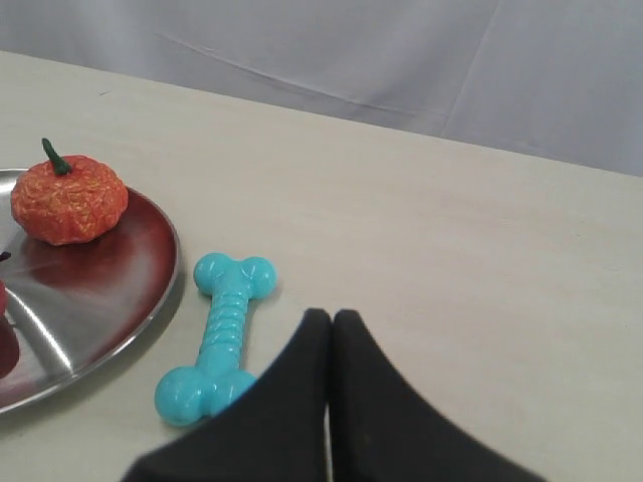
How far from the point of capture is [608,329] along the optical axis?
40.5 centimetres

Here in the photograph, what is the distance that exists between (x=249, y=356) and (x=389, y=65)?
0.76 metres

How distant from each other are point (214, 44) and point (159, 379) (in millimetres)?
809

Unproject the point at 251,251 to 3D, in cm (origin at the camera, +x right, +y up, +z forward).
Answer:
(-5.9, -2.5, 42.5)

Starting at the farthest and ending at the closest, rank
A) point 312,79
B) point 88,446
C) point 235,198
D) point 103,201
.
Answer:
point 312,79 > point 235,198 > point 103,201 > point 88,446

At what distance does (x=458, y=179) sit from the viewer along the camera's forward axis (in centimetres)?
58.5

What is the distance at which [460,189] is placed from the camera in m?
0.56

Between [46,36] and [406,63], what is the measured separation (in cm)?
68.9

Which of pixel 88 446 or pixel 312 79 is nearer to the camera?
pixel 88 446

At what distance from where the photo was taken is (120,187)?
0.41m

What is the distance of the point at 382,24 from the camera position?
91.6 centimetres

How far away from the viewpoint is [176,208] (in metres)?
0.46

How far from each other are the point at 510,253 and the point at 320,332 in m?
0.41

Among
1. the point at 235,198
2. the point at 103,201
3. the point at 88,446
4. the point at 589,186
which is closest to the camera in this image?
the point at 88,446

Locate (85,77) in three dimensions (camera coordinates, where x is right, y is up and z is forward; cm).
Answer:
(-32.0, 19.7, 68.1)

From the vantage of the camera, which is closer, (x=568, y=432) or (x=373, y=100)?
(x=568, y=432)

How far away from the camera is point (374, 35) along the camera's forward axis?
0.93 meters

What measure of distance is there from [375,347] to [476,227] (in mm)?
436

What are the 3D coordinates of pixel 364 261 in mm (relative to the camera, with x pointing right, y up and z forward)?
(38, -35, 434)

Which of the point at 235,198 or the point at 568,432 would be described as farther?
the point at 235,198

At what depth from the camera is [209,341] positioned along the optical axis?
310 millimetres

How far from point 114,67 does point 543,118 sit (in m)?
0.85

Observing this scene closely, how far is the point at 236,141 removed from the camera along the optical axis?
1.935ft
